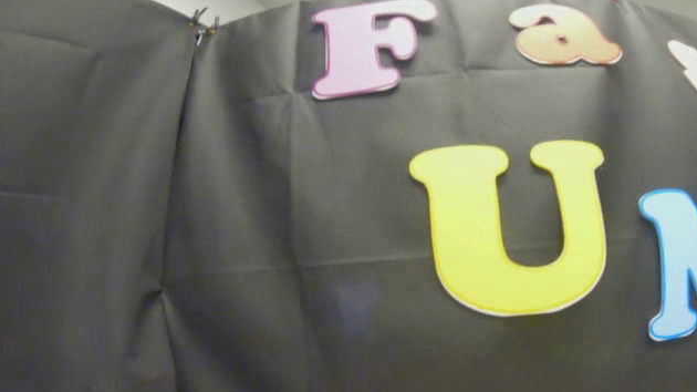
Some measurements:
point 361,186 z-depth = 25.5 inches.
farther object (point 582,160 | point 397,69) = Point 397,69.
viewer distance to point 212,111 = 32.2 inches.
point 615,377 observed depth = 16.1 inches.
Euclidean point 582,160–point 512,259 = 9.9 inches.
